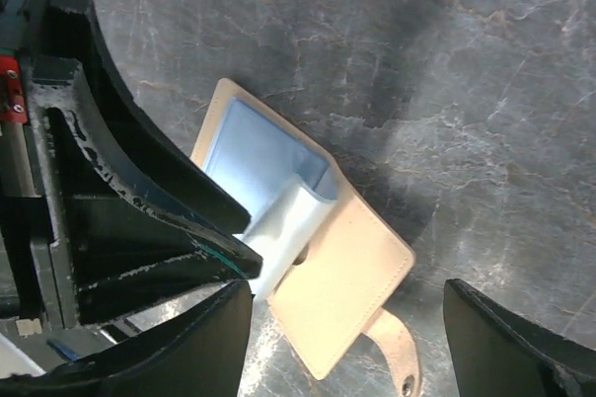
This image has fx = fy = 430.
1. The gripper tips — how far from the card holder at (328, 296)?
85 millimeters
